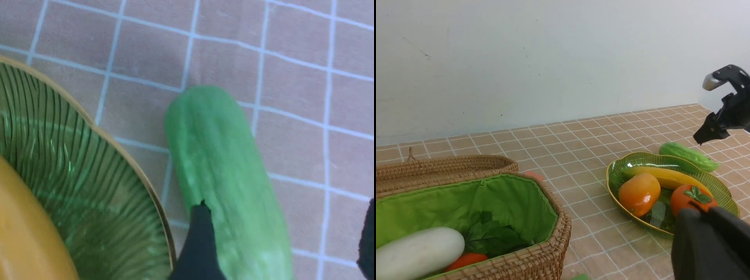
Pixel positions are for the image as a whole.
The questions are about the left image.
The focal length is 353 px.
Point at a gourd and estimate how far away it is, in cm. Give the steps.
Pixel: (226, 175)
Opposite edges: (185, 204), (267, 174)
Size in pixels = sqrt((267 - 185)^2 + (204 - 174)^2) = 87 px
Real size ≈ 4.4 cm
Distance = focal length * real size / size in pixels = 353 * 4.4 / 87 = 17.9 cm
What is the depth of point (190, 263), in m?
0.084
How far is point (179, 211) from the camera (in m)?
0.206
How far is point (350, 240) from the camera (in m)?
0.211
